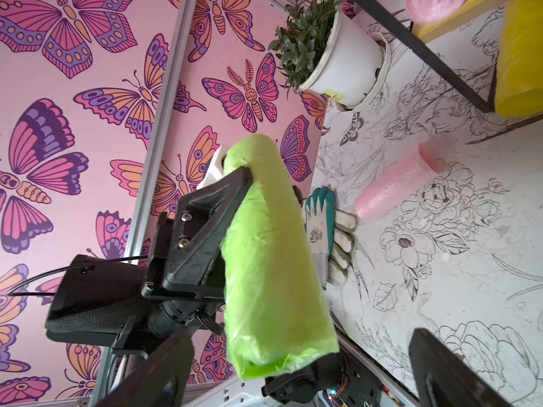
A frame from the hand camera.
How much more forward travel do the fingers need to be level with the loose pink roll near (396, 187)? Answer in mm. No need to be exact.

282 millimeters.

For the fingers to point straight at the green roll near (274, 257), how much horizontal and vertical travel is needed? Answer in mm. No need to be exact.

14 millimeters left, 13 millimeters up.

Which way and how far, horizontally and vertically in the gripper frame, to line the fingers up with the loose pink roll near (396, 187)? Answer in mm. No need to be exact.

147 millimeters right, 51 millimeters down.

